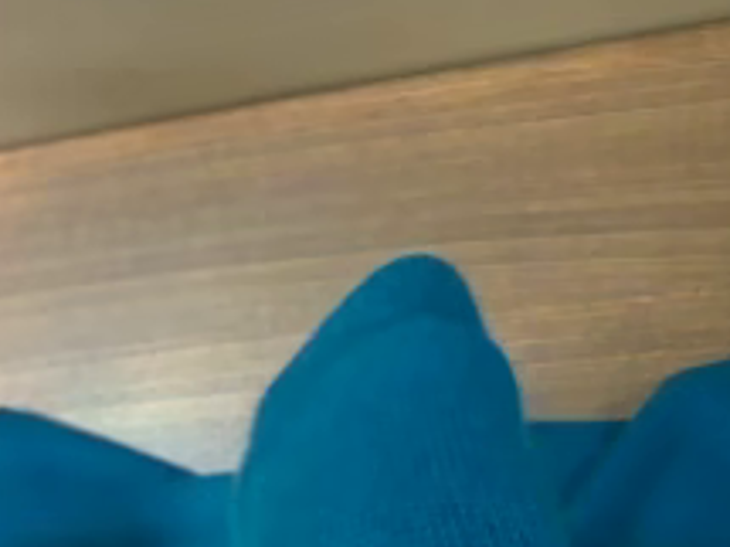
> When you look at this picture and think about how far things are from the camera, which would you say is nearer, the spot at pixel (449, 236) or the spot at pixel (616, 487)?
The spot at pixel (616, 487), by the look of it.
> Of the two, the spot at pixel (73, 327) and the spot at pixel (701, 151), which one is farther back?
Looks like the spot at pixel (73, 327).
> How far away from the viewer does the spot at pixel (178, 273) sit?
It's 23.9 inches away.
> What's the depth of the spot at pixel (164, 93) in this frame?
24.5 inches or so.
